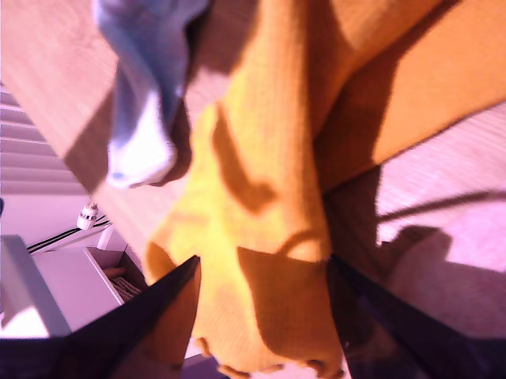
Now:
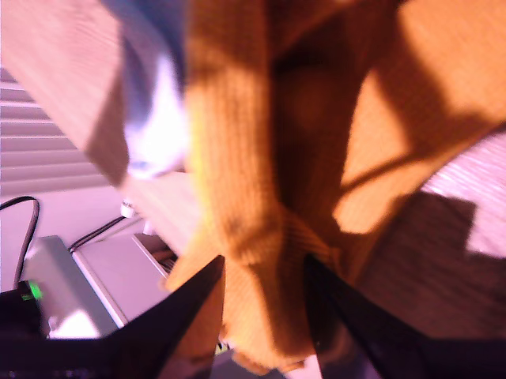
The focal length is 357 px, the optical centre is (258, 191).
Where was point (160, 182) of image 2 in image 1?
[132, 192]
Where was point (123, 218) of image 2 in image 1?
[79, 230]
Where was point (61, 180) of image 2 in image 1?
[21, 184]
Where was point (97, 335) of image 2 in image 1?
[48, 334]
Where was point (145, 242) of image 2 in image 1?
[96, 256]
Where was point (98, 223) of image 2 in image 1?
[51, 233]
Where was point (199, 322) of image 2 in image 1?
on the gripper
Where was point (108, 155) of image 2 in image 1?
[87, 165]
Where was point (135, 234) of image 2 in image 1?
[88, 248]
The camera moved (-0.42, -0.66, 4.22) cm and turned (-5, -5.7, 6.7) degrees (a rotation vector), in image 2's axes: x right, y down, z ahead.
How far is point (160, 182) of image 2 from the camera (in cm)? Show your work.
Same point in image 1: (132, 192)
Lens distortion: small
With the camera's turn undone = (132, 192) rotated by (5, 5.7, -6.7) degrees = (170, 174)
Disparity in x = 170 - 160 = 10 px
Pixels from centre = 170 - 258 = -88 px
Depth = (focal length * move right - pixels from centre * move ahead) / disparity = (357 * (-0.42) - (-88) * 4.22) / 10 = (-149.94 - (-371.36)) / 10 = 221.42 / 10 = 22.1 cm
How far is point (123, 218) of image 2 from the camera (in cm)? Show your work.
Same point in image 1: (79, 230)
Lens distortion: small
With the camera's turn undone = (79, 230) rotated by (5, 5.7, -6.7) degrees = (126, 215)
Disparity in x = 126 - 123 = 3 px, too small to triangulate
Estimated depth: about 118.2 cm
